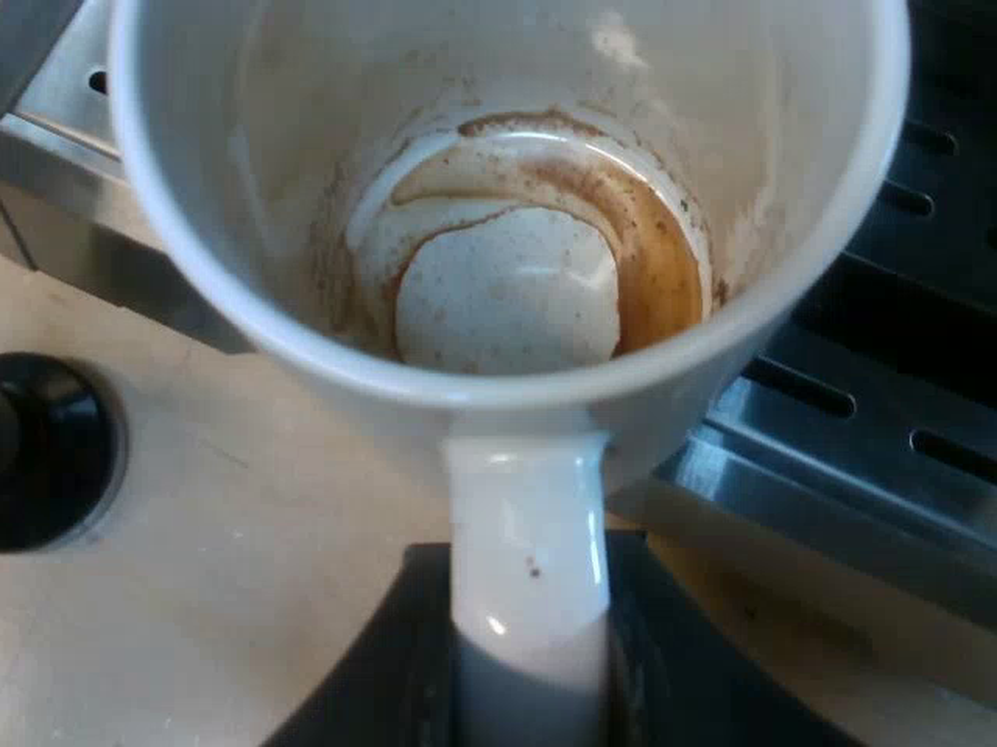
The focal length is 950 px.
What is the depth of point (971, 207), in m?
0.206
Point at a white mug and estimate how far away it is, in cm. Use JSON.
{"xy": [260, 112], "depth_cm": 12.8}
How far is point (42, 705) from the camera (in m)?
0.233
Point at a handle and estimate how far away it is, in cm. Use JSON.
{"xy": [527, 576], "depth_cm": 9.2}
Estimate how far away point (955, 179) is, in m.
0.208
